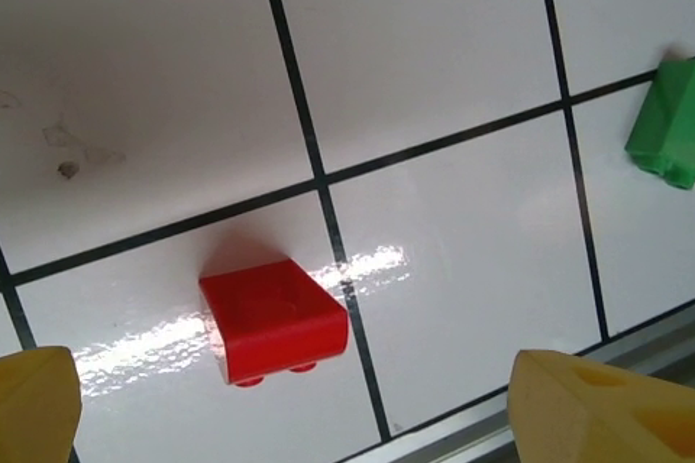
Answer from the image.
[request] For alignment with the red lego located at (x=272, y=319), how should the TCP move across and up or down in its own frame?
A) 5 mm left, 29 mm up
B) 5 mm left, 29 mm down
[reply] B
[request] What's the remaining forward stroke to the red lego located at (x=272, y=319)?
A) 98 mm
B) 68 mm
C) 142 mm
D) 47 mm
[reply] D
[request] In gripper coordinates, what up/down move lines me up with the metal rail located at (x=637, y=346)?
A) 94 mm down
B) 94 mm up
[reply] A
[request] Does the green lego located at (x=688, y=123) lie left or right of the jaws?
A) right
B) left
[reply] A
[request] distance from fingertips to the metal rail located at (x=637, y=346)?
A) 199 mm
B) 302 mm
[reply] A
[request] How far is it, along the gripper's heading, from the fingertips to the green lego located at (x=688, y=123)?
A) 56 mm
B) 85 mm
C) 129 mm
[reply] C
